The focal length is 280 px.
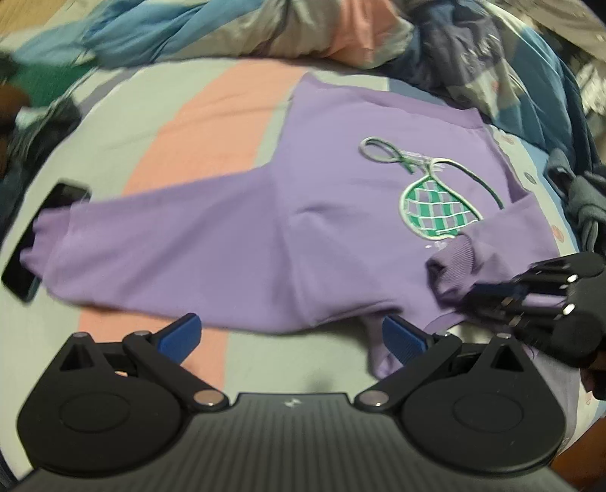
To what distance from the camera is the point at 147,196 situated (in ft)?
0.810

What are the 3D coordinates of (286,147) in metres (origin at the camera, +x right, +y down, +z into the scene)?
(-0.008, -0.121, 0.321)

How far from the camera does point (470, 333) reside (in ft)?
0.701

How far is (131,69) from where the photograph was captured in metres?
0.434

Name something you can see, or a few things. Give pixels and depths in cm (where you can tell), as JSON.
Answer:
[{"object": "flat purple knit sweatshirt", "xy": [264, 226], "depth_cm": 24.6}, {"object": "phone", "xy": [22, 273]}, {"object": "bed", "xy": [113, 125], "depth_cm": 32.3}, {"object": "sweater", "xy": [235, 242], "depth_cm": 23.7}]

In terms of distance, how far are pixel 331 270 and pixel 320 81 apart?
1.287 feet

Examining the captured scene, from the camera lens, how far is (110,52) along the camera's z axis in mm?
444

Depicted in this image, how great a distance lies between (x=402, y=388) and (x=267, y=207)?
8.43 inches

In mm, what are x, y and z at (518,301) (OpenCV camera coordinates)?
(189, 46, 175)

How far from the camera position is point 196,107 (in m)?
0.356

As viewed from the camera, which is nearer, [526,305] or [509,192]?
[526,305]

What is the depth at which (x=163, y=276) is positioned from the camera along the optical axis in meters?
0.215

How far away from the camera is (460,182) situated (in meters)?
0.331

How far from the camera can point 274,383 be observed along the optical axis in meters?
0.187

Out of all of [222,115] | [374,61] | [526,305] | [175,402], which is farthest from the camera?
[374,61]

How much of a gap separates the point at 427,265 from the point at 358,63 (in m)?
0.514

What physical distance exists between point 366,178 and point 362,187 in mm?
18

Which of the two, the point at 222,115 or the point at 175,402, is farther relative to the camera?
the point at 222,115
